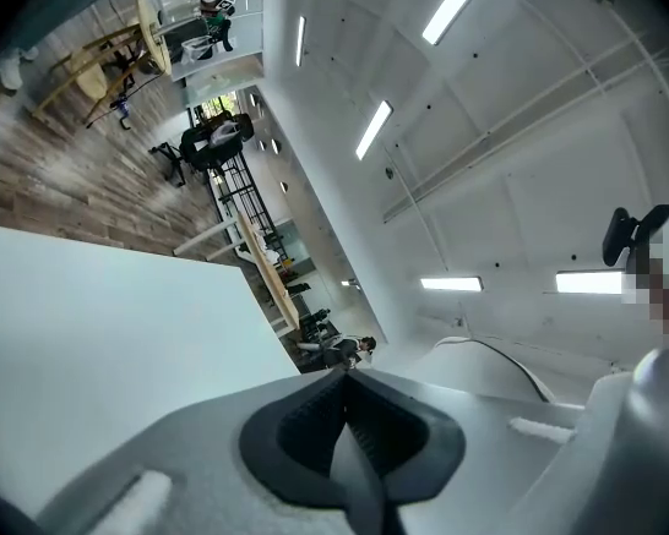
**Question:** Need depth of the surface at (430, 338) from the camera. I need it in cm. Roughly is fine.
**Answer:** 342

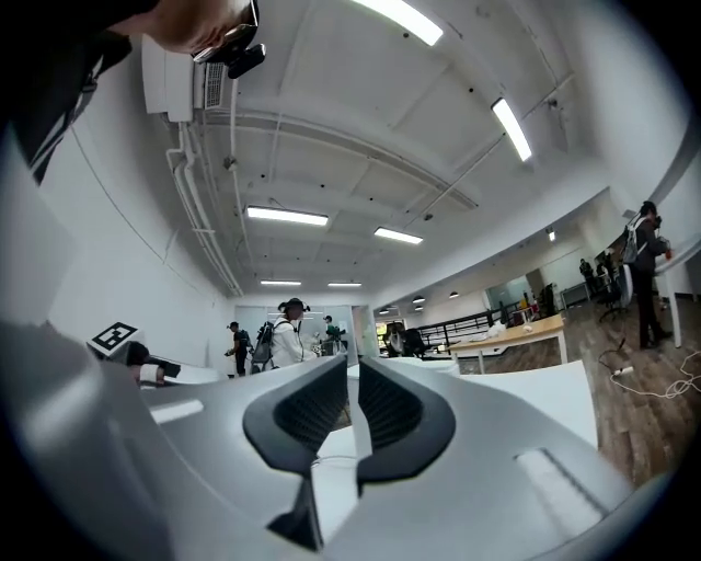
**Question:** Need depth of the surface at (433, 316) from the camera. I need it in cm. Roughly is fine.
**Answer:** 627

